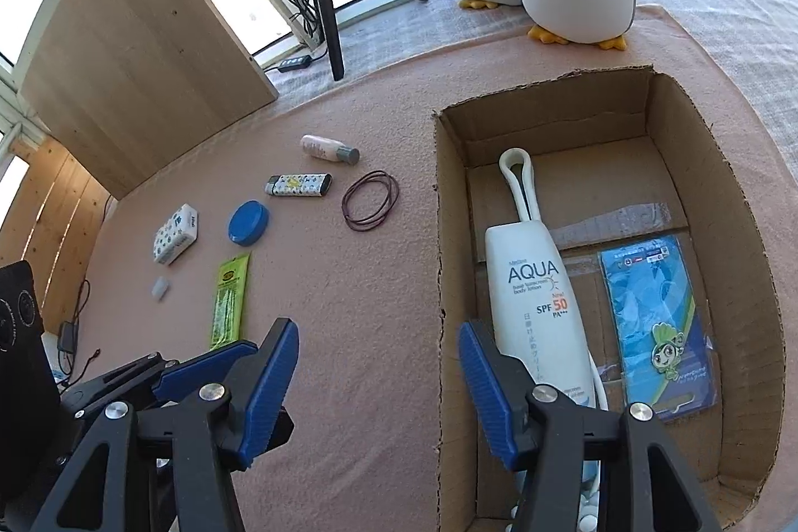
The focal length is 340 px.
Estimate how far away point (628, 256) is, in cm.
17.0
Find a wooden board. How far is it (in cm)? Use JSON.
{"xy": [141, 45], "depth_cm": 38.2}
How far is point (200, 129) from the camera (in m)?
0.515
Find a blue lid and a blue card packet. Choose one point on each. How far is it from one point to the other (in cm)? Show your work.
Blue lid: pixel (248, 223), depth ≈ 34.0 cm
Blue card packet: pixel (654, 296), depth ≈ 15.0 cm
Offset across the image ≈ 29.9 cm
Depth offset = 34.0 − 15.0 = 19.0 cm
Distance = √(offset across the image² + depth offset²) = √(29.9² + 19.0²) = 35.4 cm
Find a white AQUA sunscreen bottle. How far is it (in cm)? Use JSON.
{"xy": [529, 274], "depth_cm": 16.1}
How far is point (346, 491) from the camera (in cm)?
18.9
